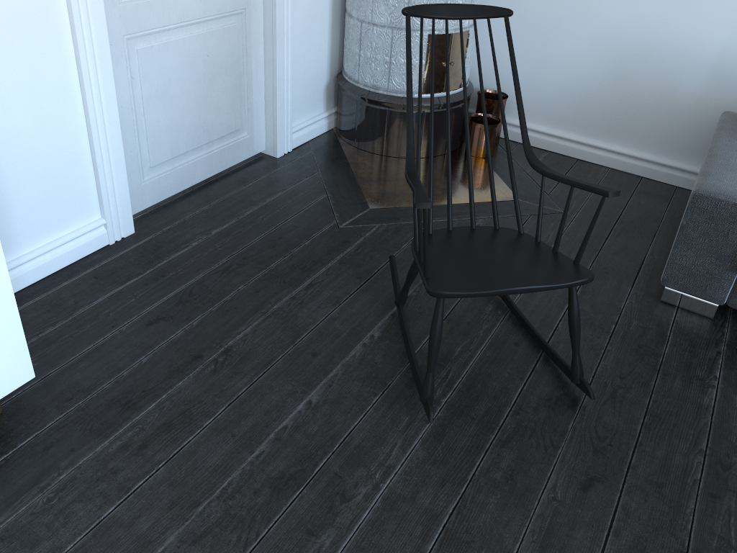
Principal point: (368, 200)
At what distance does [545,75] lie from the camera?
3.49 m

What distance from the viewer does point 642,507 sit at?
164 centimetres

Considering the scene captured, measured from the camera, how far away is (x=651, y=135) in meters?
3.31

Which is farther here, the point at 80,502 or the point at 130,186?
the point at 130,186

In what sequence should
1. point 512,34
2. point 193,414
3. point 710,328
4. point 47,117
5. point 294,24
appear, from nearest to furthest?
point 193,414 < point 47,117 < point 710,328 < point 294,24 < point 512,34

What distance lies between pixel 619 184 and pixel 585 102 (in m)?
0.48

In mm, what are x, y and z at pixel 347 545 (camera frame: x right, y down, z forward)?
(-48, 814, 1498)

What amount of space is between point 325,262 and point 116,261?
80 cm

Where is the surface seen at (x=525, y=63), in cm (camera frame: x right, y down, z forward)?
(87, -76, 352)

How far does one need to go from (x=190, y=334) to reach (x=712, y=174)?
192 cm

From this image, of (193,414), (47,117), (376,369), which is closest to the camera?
(193,414)

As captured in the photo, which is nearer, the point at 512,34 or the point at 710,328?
the point at 710,328

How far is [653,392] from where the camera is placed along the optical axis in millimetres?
2006

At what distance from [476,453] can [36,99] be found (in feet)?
5.80

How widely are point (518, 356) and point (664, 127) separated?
5.85ft

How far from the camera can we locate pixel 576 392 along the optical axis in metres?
1.98

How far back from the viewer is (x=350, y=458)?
1.71 m

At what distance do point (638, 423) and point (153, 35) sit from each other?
2.19m

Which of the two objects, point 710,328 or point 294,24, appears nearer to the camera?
point 710,328

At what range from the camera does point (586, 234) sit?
1.87m

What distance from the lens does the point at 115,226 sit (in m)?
2.51

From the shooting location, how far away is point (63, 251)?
2.35 m

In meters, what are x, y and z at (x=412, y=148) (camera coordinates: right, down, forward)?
(0.14, -0.17, 2.01)
